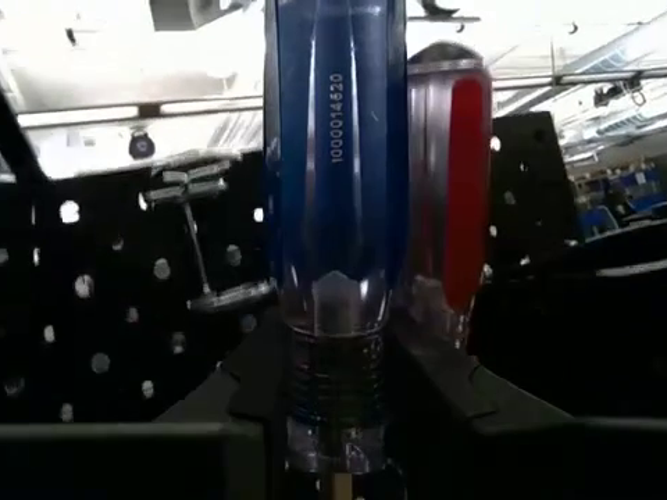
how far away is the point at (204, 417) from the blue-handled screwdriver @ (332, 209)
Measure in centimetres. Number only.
4.2
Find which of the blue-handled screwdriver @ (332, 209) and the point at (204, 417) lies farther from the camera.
blue-handled screwdriver @ (332, 209)
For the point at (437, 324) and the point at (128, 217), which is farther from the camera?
point at (128, 217)
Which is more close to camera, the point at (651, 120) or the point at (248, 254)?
point at (248, 254)
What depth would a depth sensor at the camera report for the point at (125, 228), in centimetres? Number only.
15.1
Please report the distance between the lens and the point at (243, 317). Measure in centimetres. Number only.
16.1
